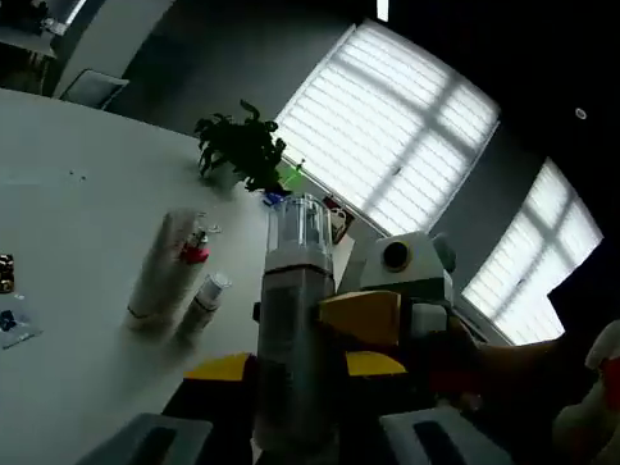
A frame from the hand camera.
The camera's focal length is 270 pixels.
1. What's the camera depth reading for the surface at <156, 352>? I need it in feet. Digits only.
0.9
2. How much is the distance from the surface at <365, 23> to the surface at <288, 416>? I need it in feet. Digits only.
10.5
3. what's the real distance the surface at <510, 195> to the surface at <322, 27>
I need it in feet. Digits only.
8.4
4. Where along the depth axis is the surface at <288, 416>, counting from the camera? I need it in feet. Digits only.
0.3
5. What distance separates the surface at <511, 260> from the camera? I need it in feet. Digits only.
7.2
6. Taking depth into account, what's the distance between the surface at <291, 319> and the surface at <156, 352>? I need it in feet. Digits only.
0.9
